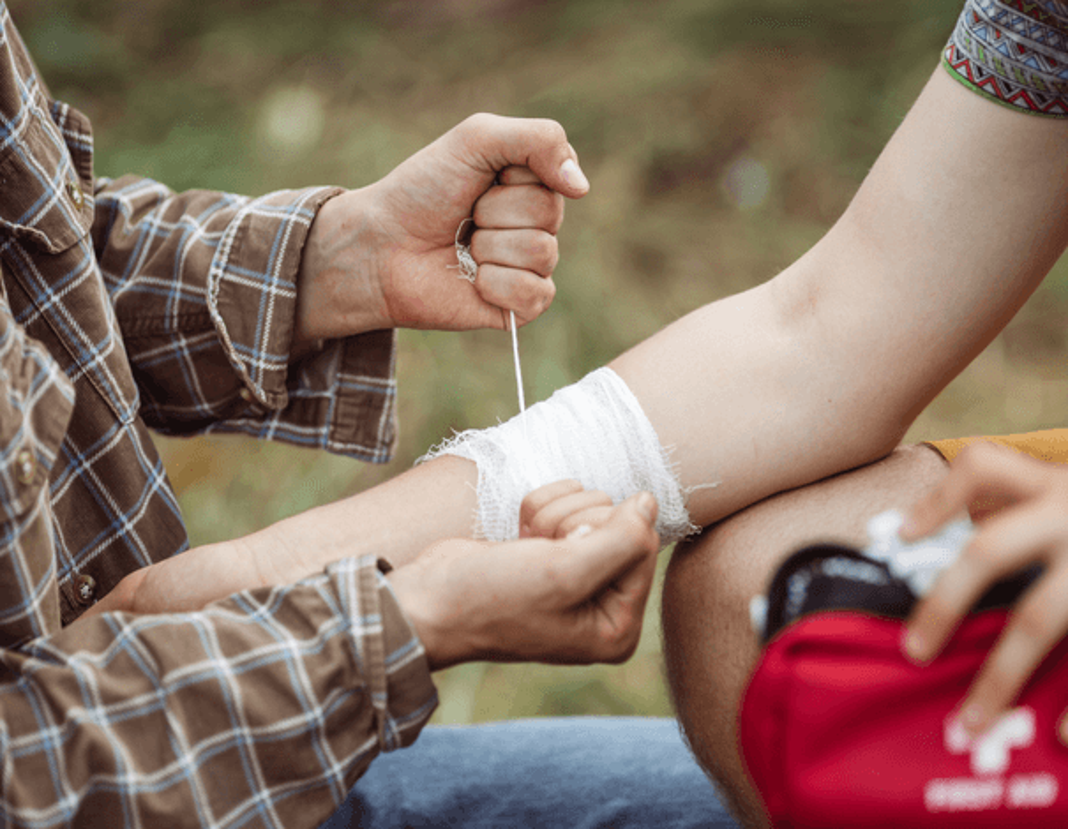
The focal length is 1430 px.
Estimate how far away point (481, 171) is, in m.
0.665
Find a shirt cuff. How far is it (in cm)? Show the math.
Position in the image: (265, 339)
Edges: (240, 212), (350, 455)
Apparent size = sqrt((350 - 240)**2 + (455 - 212)**2) = 267 px
Real size ~ 13.4 cm
Depth = focal length * real size / apparent size = 1430 * 13.4 / 267 = 71.8 cm
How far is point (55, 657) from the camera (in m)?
0.540
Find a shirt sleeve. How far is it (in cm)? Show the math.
Position in the image: (233, 318)
Edges: (96, 187), (385, 459)
Apparent size = sqrt((385 - 96)**2 + (459 - 187)**2) = 397 px
Real size ~ 20.0 cm
Depth = focal length * real size / apparent size = 1430 * 20.0 / 397 = 72.0 cm
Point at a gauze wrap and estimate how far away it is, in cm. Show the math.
Position in the image: (572, 450)
Edges: (417, 461), (664, 454)
Apparent size = sqrt((664 - 417)**2 + (461 - 454)**2) = 247 px
Real size ~ 10.8 cm
Depth = focal length * real size / apparent size = 1430 * 10.8 / 247 = 62.5 cm
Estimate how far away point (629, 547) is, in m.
0.535
